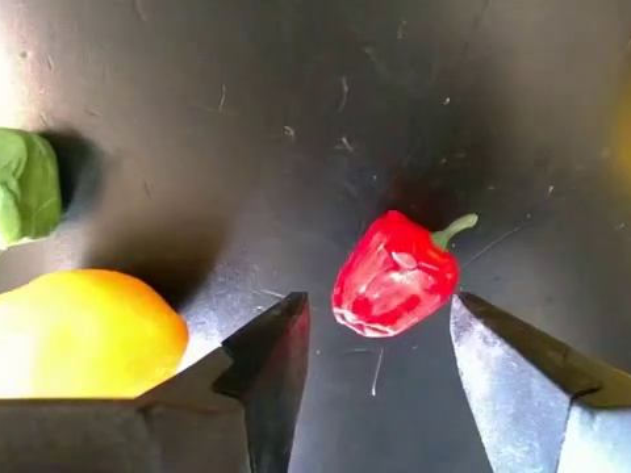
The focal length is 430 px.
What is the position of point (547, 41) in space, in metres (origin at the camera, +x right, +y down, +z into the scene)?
(0.054, -0.045, 0.094)

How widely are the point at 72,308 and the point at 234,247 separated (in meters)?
0.048

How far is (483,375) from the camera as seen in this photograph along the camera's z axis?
0.084m

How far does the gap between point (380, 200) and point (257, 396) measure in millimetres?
72

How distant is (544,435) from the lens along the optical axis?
63 millimetres

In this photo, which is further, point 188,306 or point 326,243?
point 188,306

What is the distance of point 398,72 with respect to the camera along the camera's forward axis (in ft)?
0.350

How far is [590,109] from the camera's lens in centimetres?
9.7

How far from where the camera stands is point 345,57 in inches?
4.28

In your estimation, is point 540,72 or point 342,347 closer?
point 540,72

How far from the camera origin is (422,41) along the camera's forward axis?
0.336ft

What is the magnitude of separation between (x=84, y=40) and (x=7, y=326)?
8.3cm

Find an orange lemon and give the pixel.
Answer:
(55, 333)

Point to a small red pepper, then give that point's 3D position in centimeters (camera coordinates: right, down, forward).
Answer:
(393, 279), at (1.9, 1.0, 10.1)

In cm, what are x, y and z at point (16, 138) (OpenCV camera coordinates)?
(-9.1, -3.0, 13.7)

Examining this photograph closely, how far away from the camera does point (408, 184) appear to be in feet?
0.381

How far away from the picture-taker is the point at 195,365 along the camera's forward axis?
0.223ft

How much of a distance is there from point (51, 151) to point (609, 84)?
0.162 m

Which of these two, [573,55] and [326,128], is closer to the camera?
[573,55]
